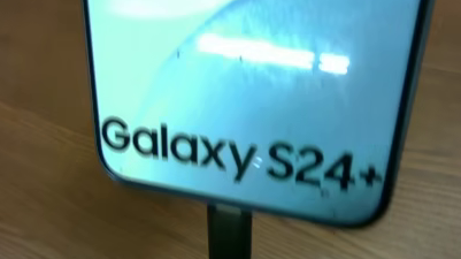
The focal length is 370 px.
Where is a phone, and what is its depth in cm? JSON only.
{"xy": [255, 53], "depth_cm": 7.6}
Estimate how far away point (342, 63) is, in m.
0.07
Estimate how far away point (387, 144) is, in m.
0.07
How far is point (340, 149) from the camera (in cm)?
7.8
